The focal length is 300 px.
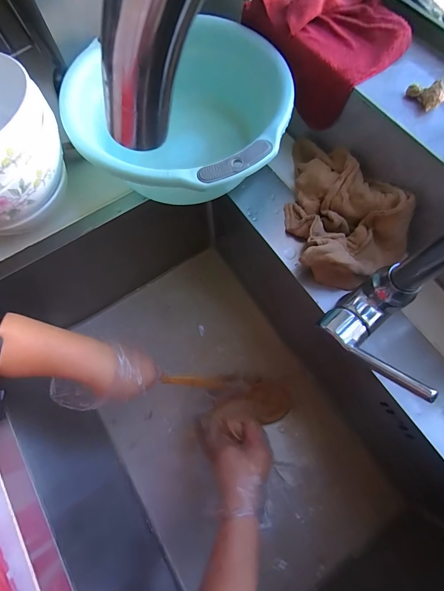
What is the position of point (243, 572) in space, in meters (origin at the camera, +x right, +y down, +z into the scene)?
(0.021, 0.269, 0.290)

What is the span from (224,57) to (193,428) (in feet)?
1.76

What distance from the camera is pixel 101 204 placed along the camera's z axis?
1.308 ft

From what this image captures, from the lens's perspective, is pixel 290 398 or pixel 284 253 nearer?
pixel 284 253

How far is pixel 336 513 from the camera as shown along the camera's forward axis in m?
0.45

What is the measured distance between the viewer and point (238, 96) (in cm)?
40.0

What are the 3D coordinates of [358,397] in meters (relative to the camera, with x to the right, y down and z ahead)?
(0.219, 0.164, 0.477)

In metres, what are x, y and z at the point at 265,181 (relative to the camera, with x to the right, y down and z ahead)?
(0.060, -0.157, 0.409)

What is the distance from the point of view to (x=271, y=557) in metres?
0.43

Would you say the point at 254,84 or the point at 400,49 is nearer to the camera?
the point at 400,49

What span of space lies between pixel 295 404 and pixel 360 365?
0.12 m

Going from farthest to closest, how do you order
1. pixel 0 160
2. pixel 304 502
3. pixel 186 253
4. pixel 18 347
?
1. pixel 186 253
2. pixel 304 502
3. pixel 18 347
4. pixel 0 160

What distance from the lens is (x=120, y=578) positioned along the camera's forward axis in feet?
1.16

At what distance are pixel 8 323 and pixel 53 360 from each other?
5.4 centimetres

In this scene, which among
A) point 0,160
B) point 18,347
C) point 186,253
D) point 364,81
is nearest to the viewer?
point 0,160

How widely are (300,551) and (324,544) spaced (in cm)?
3.6

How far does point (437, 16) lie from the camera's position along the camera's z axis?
0.33 m

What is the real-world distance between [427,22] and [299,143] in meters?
0.17

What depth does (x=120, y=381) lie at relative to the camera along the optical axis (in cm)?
33.3

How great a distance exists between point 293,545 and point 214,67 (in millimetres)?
685

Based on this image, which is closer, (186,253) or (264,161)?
(264,161)

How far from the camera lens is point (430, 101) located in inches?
11.24

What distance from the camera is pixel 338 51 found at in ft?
1.06
